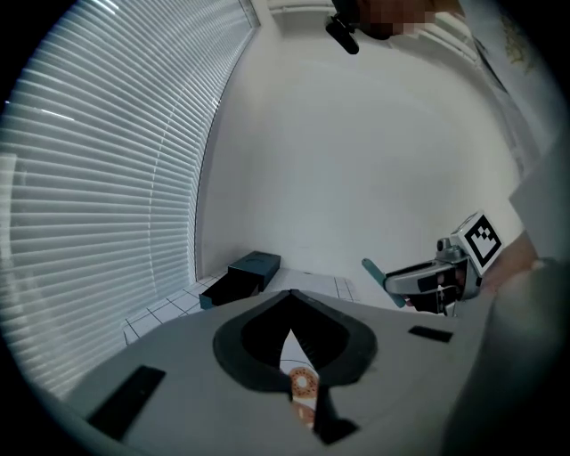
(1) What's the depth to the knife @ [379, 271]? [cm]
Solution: Approximately 18.0 centimetres.
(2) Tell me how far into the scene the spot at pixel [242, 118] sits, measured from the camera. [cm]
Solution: Looks like 53.3 centimetres.
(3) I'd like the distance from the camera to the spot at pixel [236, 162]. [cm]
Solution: Roughly 57.5 centimetres from the viewpoint.
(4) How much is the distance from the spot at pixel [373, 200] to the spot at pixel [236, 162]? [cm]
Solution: roughly 66.8 centimetres
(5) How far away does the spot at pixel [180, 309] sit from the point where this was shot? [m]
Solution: Around 0.273 metres.
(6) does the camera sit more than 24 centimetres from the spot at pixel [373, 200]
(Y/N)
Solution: Y
